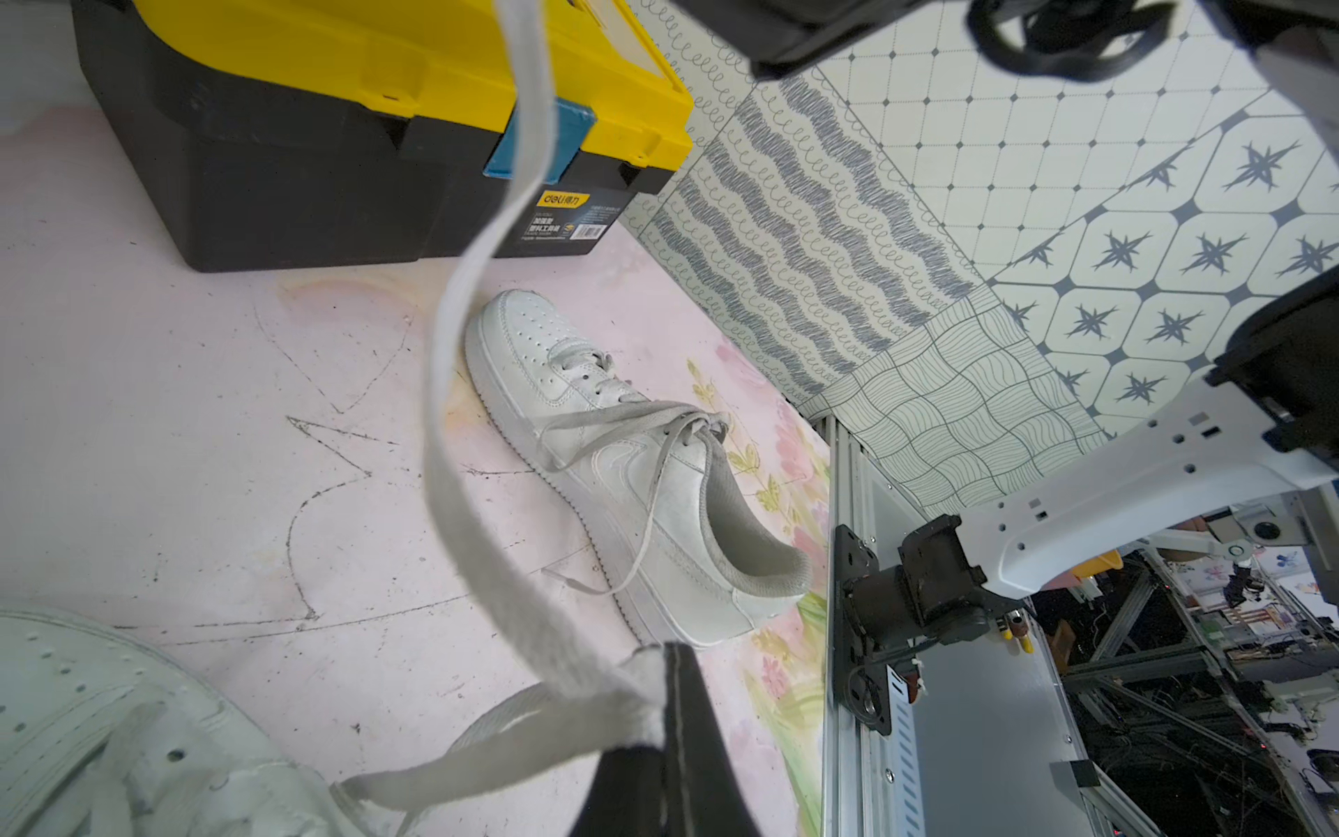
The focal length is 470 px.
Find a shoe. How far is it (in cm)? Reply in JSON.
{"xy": [630, 455], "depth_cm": 29.5}
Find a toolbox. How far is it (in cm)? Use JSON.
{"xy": [314, 123], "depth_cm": 20.8}
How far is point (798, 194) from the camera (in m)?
0.597
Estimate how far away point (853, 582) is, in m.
0.507
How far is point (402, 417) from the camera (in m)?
0.293
